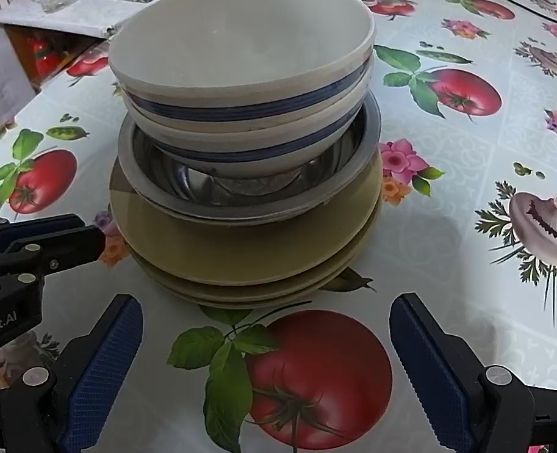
Give a pixel on a steel bowl, and its distance along the optical axis in millimeters. (Use "absent" if it's out of view.) Answer: (252, 189), 159 millimeters
How far are point (150, 173) and point (293, 96) from each other (millimeters)? Answer: 85
